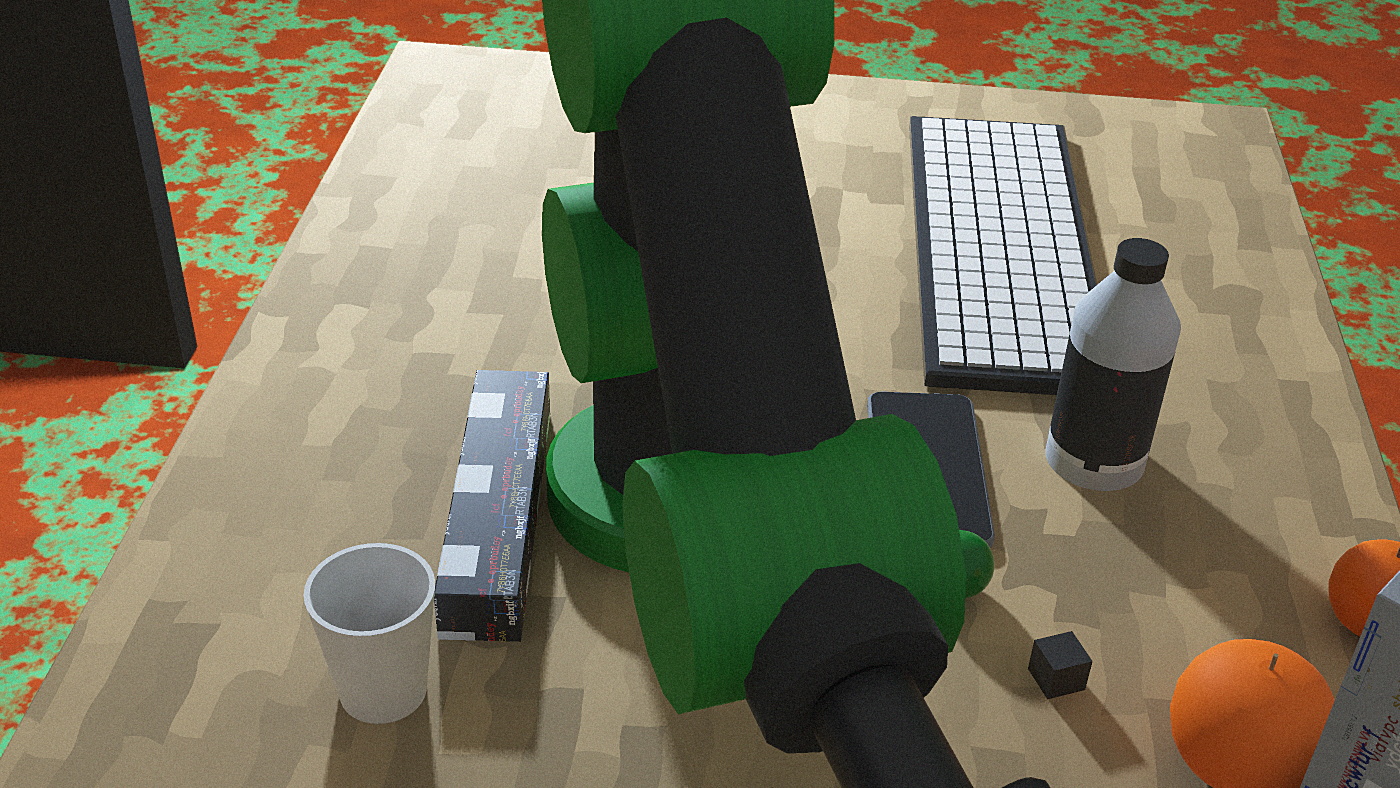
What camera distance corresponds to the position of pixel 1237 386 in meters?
1.144

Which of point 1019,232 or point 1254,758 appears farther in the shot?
point 1019,232

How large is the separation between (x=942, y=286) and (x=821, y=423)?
523 mm

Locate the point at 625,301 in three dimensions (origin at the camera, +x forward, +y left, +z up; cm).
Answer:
(87.0, 3.9, 4.9)

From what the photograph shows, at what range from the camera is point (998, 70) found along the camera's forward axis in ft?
9.263

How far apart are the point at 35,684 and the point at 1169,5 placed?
89.91 inches

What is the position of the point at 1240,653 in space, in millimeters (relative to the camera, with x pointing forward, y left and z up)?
(847, -276, -133)

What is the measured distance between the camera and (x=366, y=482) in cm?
104.1

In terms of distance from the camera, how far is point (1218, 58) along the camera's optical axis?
9.457ft

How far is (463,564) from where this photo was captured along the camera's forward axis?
3.064 feet

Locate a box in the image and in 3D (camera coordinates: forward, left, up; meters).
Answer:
(494, 509), at (0.970, 0.120, -0.068)

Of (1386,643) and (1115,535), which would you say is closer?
(1386,643)

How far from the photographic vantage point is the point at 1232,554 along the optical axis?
39.86 inches

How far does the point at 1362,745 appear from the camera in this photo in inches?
29.50

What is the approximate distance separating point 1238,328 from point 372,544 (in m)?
0.658

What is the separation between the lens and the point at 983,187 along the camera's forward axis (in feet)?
4.294

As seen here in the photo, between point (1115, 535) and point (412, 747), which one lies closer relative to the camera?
point (412, 747)

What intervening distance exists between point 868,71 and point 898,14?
23.4cm

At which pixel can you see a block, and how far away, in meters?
(1059,665), 0.905 meters
